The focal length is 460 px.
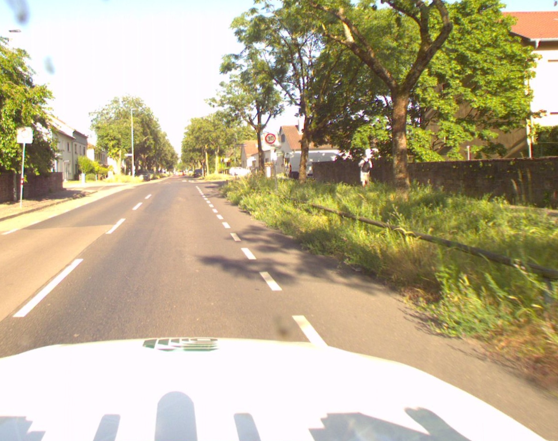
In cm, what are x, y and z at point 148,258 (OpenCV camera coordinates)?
(-223, 65, 763)

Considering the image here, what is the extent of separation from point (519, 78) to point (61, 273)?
23256mm

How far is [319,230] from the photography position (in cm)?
903

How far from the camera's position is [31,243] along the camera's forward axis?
9.15 m

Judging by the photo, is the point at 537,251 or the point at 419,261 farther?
the point at 419,261

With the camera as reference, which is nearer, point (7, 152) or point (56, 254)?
point (56, 254)

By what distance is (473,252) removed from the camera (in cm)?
550

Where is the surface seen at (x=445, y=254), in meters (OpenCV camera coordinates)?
(1.70, 0.33, 5.57)

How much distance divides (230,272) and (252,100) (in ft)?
72.8

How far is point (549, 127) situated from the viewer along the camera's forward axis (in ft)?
87.3

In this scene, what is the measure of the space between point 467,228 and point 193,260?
16.0 ft

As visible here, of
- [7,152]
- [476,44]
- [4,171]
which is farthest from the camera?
[476,44]

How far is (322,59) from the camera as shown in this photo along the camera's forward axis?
20.3 m

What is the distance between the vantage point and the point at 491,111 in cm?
2647

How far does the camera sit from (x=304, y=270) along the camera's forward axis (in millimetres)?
7254

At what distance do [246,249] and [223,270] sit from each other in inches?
75.0

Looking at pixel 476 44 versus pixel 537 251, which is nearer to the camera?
pixel 537 251

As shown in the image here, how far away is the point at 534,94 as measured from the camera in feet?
77.4

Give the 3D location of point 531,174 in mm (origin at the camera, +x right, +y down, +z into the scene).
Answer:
(6678, -1360, 14498)

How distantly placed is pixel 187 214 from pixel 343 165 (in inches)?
628

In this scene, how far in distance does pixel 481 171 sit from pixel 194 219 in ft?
31.3

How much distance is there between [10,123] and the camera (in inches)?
671

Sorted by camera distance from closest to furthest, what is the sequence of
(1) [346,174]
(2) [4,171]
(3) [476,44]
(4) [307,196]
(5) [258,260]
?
(5) [258,260], (4) [307,196], (2) [4,171], (3) [476,44], (1) [346,174]
